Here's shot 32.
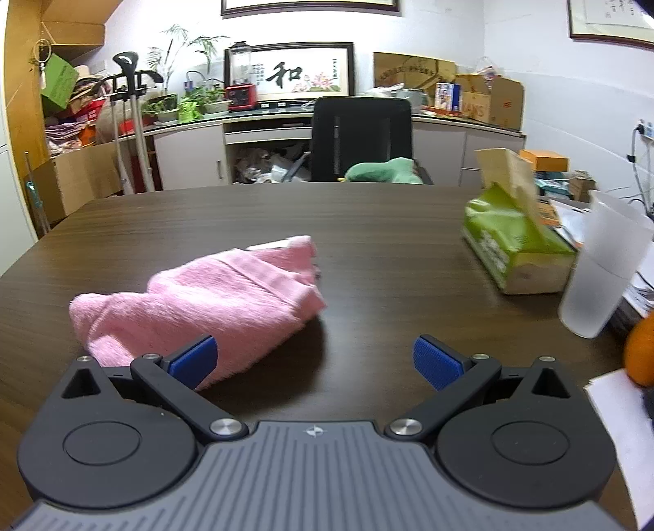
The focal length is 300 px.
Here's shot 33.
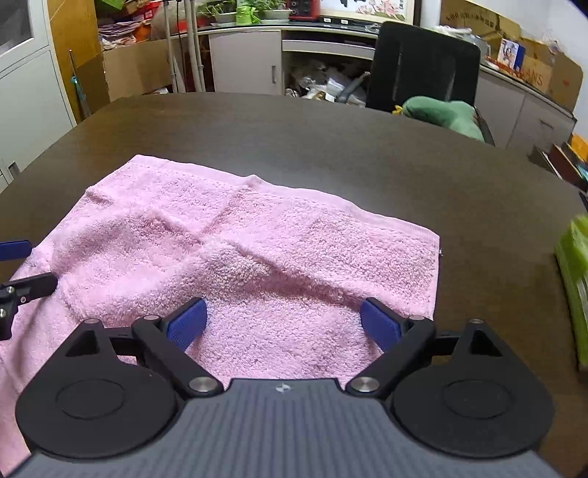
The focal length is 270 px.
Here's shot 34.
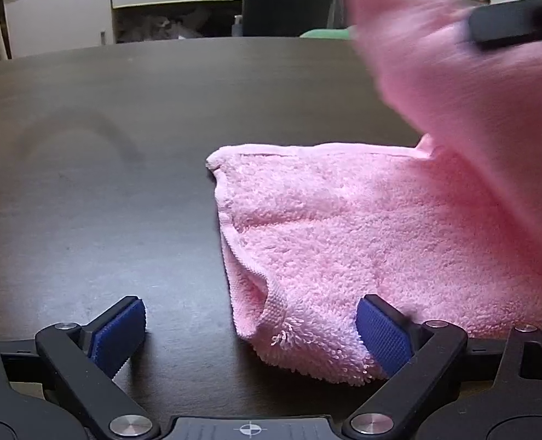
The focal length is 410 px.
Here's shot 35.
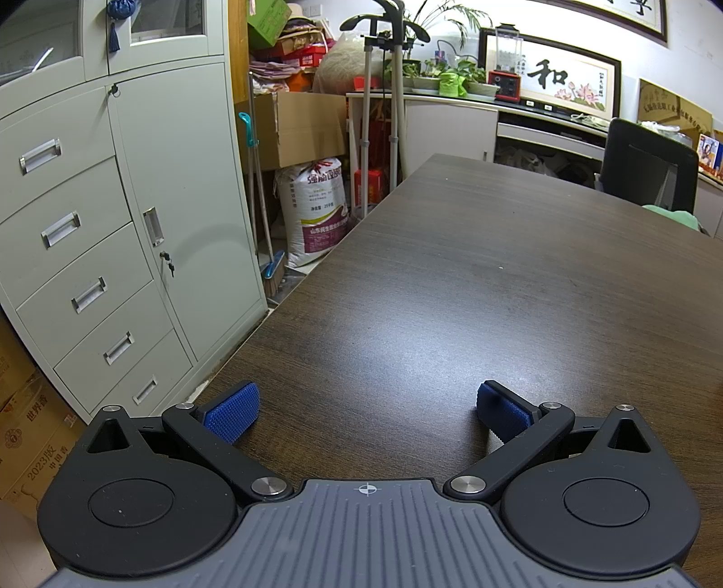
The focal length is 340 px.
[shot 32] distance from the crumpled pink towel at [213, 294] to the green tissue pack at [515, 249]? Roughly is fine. 28 centimetres
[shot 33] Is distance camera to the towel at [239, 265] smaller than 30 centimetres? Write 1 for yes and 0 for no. 1
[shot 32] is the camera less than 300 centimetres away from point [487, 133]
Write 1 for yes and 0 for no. 1
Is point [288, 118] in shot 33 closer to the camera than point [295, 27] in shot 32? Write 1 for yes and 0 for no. 1
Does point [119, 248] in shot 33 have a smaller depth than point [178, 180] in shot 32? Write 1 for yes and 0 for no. 1
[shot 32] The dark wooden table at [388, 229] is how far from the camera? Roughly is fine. 40 centimetres
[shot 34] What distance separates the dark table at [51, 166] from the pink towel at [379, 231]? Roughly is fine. 21 centimetres
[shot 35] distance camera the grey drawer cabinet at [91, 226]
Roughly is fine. 57 centimetres
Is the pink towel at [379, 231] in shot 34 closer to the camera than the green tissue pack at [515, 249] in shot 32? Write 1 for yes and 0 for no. 1
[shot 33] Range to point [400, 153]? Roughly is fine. 26 centimetres
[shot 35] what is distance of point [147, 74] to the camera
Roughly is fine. 54 centimetres
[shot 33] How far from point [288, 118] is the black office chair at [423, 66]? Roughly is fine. 92 centimetres
